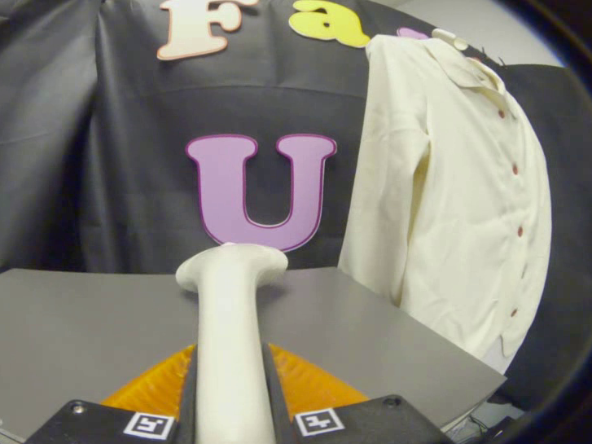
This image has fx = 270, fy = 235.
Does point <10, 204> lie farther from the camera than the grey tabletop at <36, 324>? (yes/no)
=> yes
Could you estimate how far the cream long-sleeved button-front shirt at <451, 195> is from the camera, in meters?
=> 0.248
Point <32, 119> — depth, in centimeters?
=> 25.9
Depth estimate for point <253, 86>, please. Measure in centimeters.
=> 52.6
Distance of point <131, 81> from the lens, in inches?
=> 17.6
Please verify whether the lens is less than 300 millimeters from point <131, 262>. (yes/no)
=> no
